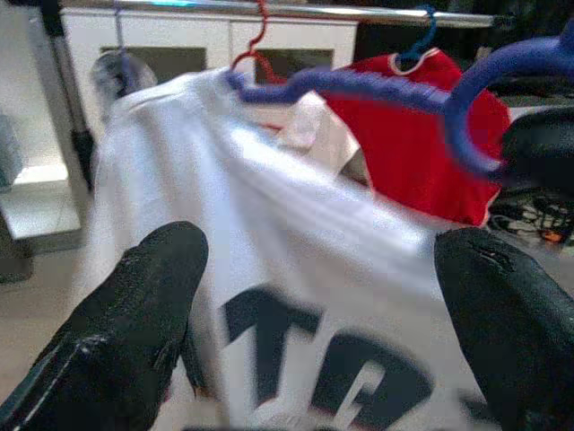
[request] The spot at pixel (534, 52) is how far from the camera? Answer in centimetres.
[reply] roughly 10.5 cm
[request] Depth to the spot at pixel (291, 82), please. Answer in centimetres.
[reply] roughly 15.8 cm
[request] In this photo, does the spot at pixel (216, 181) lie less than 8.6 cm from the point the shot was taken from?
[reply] no
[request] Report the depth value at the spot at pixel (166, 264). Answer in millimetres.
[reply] roughly 77 mm
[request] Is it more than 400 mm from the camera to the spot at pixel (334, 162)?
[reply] yes
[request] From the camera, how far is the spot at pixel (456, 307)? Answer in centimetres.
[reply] roughly 8.7 cm
